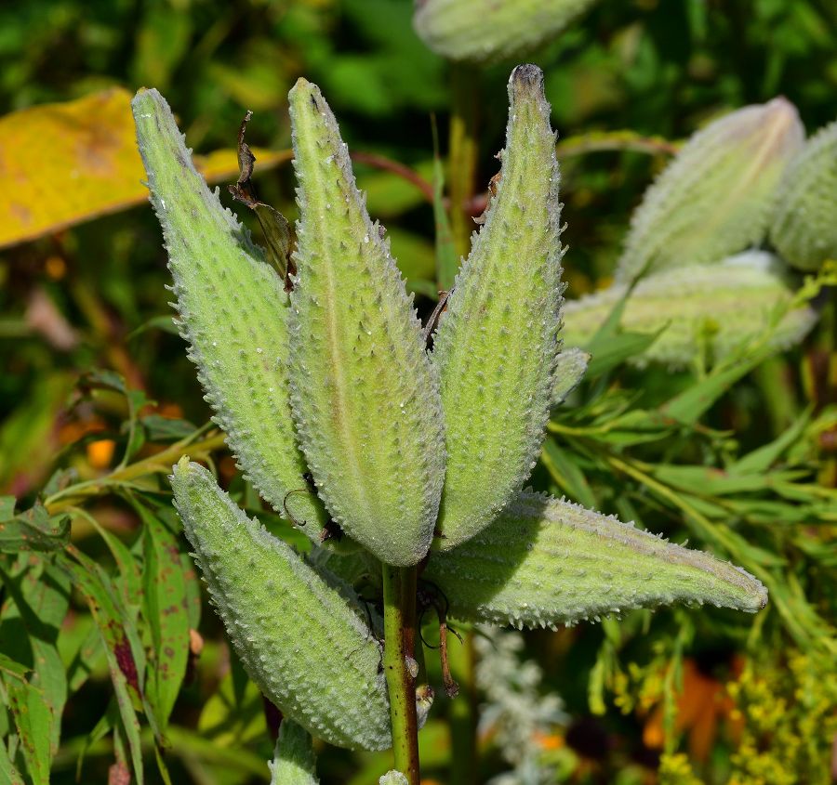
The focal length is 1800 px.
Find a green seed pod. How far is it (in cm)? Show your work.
Position in the image: (359, 358)
Edges: (303, 79), (396, 562)
Apparent span = √((396 − 303)² + (562 − 79)²) = 492 px
Actual span ≈ 9.3 cm
Depth = focal length × actual span / apparent span = 1800 × 9.3 / 492 = 34.0 cm
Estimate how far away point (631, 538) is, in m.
0.366
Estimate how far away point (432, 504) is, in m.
0.347
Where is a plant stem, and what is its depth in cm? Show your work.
Position in the image: (398, 664)
Edges: (396, 568), (411, 783)
Apparent span = √((411 − 396)² + (783 − 568)²) = 216 px
Actual span ≈ 4.3 cm
Depth = focal length × actual span / apparent span = 1800 × 4.3 / 216 = 35.8 cm
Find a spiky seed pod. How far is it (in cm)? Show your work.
Position in the image: (503, 325)
Edges: (462, 541), (540, 72)
Apparent span = √((540 − 462)² + (541 − 72)²) = 475 px
Actual span ≈ 9.2 cm
Depth = focal length × actual span / apparent span = 1800 × 9.2 / 475 = 34.9 cm
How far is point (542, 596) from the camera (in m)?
0.368
